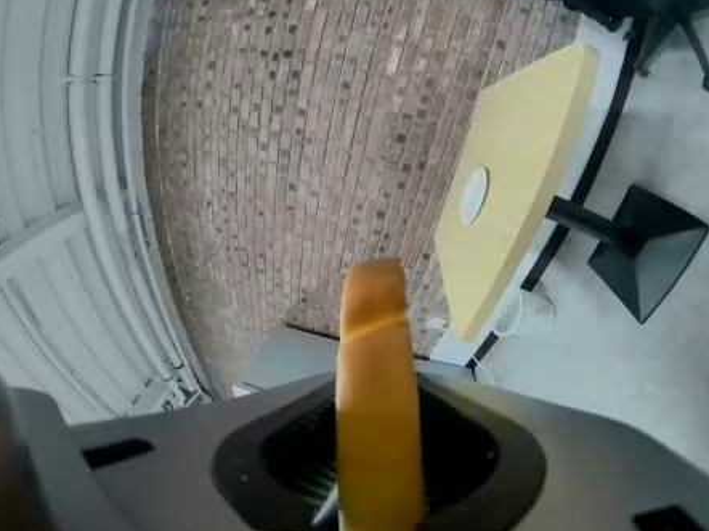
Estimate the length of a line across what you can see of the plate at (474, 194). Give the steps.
Actual size ~ 15.4 cm
Edges: (467, 224), (481, 169)
Apparent size = sqrt((481 - 467)**2 + (224 - 169)**2) = 57 px
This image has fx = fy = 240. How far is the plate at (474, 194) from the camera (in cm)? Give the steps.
Depth = focal length * actual size / apparent size = 240 * 15.4 / 57 = 64.8 cm
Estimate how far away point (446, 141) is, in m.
1.03
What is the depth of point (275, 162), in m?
1.16
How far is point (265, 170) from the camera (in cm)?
118.3
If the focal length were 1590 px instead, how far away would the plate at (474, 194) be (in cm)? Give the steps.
Depth = focal length * actual size / apparent size = 1590 * 15.4 / 57 = 429.6 cm
